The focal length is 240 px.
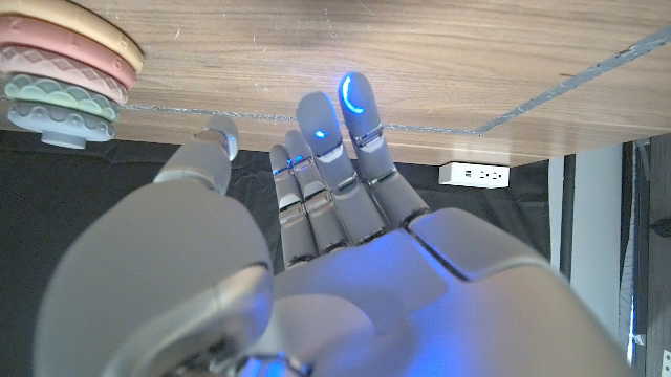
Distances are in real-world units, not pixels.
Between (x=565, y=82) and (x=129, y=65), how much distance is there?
40.3cm

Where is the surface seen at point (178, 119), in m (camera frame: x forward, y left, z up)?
(0.429, 0.278, 0.125)

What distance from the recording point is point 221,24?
18.4 cm

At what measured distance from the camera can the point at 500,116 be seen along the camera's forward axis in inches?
11.90

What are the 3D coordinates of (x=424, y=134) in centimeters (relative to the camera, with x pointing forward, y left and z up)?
(39.7, -15.9, 9.3)

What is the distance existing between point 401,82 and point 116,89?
26.5cm

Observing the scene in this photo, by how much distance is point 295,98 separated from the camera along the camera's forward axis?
305 mm

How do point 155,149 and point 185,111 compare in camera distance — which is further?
point 155,149

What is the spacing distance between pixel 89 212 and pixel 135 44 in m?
0.666

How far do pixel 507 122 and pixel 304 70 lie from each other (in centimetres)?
27.8

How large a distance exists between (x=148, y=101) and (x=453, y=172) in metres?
0.614

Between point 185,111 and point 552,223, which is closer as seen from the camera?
point 185,111

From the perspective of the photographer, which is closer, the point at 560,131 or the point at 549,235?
the point at 560,131

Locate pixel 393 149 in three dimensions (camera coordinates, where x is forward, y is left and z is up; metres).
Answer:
(0.500, -0.135, 0.088)

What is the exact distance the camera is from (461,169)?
0.560m

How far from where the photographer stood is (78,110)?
0.191 meters

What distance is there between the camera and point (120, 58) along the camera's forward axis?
20.4 cm

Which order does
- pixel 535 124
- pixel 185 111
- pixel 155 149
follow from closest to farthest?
pixel 535 124, pixel 185 111, pixel 155 149

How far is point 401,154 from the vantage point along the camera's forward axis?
54.2 centimetres

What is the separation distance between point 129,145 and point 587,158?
211.7 centimetres

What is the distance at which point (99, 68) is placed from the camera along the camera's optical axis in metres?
0.193

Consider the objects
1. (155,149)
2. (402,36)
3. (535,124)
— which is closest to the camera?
(402,36)

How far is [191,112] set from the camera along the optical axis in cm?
38.5
